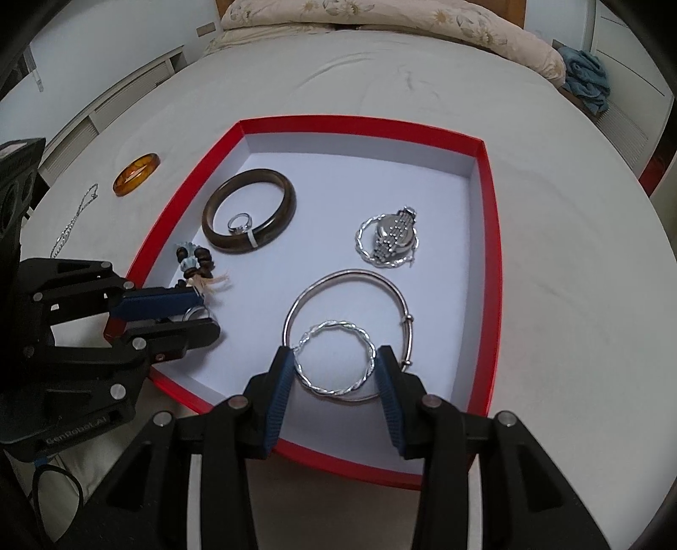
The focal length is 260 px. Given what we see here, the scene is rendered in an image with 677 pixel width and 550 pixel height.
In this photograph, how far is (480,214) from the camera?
0.438ft

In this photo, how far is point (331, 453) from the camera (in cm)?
10.4

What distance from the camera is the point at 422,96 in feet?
0.89

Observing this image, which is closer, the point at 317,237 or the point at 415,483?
the point at 415,483

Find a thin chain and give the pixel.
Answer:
[72, 220]

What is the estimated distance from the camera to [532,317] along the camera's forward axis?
0.408ft

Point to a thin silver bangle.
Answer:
[351,275]

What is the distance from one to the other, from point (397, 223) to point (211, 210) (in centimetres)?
13.8

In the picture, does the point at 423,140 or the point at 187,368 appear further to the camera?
the point at 423,140

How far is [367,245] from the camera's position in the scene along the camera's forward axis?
153 mm

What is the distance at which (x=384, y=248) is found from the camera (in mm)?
149

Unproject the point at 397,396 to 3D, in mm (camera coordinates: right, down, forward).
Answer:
(22, 38, 81)

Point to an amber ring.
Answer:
[136,169]

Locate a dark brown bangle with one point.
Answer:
[250, 176]

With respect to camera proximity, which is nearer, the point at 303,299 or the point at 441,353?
the point at 441,353

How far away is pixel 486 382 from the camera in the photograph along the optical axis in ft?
0.27

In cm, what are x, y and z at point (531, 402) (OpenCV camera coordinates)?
(10.9, 6.5, 10.2)

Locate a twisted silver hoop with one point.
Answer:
(334, 325)

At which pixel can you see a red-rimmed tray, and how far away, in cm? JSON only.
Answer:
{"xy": [360, 121], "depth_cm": 16.3}

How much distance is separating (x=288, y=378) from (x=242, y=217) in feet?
0.40

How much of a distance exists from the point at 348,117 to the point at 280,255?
115 mm

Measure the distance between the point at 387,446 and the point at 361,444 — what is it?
12 mm

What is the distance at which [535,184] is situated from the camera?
0.590ft
